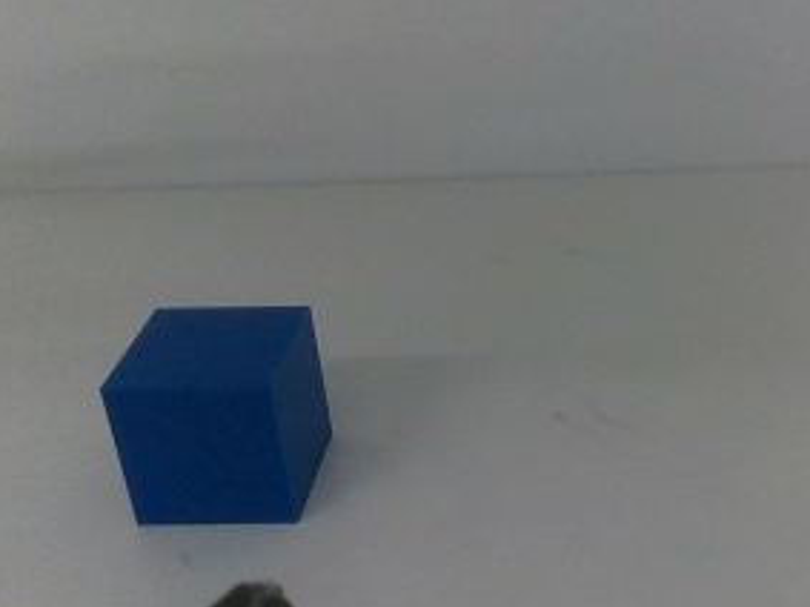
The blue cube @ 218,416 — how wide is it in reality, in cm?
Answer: around 7.0 cm
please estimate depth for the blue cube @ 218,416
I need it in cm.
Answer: around 39.0 cm
